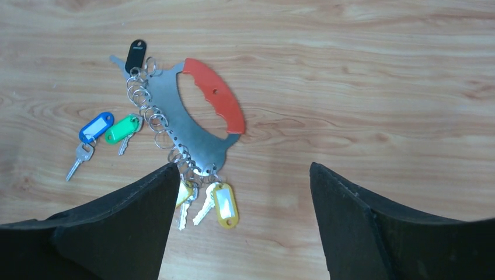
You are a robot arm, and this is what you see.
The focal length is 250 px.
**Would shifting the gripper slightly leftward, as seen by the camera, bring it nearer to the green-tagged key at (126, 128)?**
Yes.

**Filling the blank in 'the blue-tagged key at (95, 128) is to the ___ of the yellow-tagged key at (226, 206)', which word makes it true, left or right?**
Left.

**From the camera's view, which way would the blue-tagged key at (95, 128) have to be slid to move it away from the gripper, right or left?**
Left.

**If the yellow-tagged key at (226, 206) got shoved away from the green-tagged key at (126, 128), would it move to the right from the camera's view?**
Yes.

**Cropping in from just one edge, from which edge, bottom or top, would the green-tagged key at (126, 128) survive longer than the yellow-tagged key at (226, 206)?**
Bottom.

